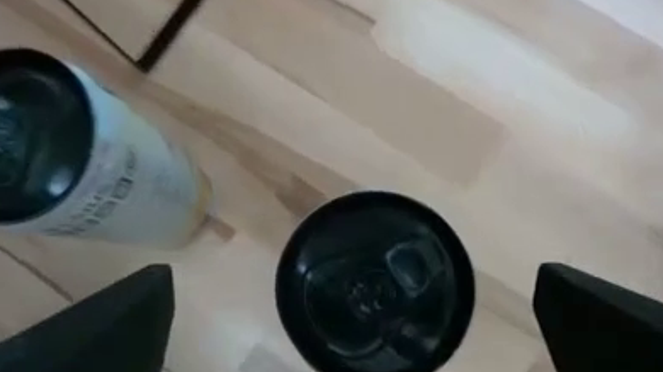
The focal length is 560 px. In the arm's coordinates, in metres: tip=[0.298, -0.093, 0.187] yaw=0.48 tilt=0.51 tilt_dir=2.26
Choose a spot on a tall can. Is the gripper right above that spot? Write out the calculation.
Tall can: at (51, 165)
Where the gripper would land: (377, 282)
Gap right in the picture ≈ -0.092 m
Gap up in the picture ≈ 0.035 m
Picture right, in the arm's axes = (cos(yaw), sin(yaw)) = (cos(0.48), sin(0.48)) = (0.887, 0.462)
Picture up, in the arm's axes = (-sin(yaw), cos(yaw)) = (-0.462, 0.887)
Move = gap right × picture right + gap up × picture up = -0.092 × (0.887, 0.462) + 0.035 × (-0.462, 0.887) = (-0.098, -0.011) m
Target = tip + move = (0.298, -0.093) + (-0.098, -0.011) = (0.200, -0.104) m
Distance to move = √((-0.098)² + (-0.011)²) = 0.099 m
Lined up (within 0.02 m)? 0.099 ≥ 0.02, so no
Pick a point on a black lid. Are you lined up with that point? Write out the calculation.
Black lid: at (9, 126)
Where the gripper would land: (377, 282)
Gap right in the picture ≈ -0.107 m
Gap up in the picture ≈ 0.047 m
Picture right, in the arm's axes = (cos(yaw), sin(yaw)) = (cos(0.48), sin(0.48)) = (0.887, 0.462)
Picture up, in the arm's axes = (-sin(yaw), cos(yaw)) = (-0.462, 0.887)
Move = gap right × picture right + gap up × picture up = -0.107 × (0.887, 0.462) + 0.047 × (-0.462, 0.887) = (-0.117, -0.008) m
Target = tip + move = (0.298, -0.093) + (-0.117, -0.008) = (0.181, -0.101) m
Distance to move = √((-0.117)² + (-0.008)²) = 0.117 m
Lined up (within 0.02 m)? 0.117 ≥ 0.02, so no
